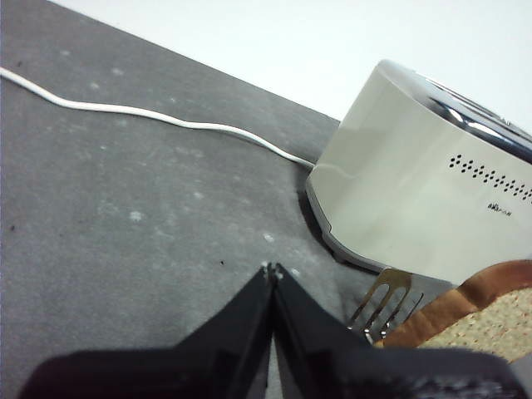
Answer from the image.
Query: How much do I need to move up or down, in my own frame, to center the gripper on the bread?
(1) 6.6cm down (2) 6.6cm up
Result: 1
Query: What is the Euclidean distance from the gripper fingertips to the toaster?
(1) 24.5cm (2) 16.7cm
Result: 1
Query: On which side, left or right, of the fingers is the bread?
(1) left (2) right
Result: 2
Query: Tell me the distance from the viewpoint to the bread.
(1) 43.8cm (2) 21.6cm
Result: 2
